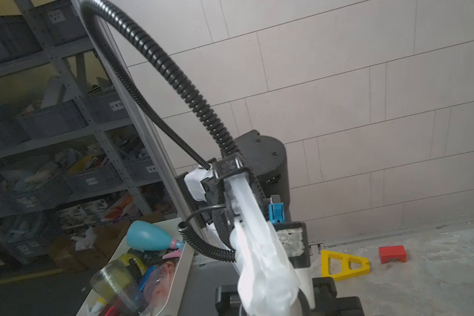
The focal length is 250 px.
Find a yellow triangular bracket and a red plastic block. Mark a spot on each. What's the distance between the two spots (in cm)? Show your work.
Yellow triangular bracket: at (347, 259), depth ≈ 68.6 cm
Red plastic block: at (390, 253), depth ≈ 65.4 cm
Gap in the image plane ≈ 10.4 cm
Depth gap = 68.6 − 65.4 = 3.2 cm
Straight-line distance = √(gap in the image plane² + depth gap²) = √(10.4² + 3.2²) = 10.9 cm
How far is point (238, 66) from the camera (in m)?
0.571
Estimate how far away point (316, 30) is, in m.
0.532
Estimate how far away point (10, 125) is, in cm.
179.9
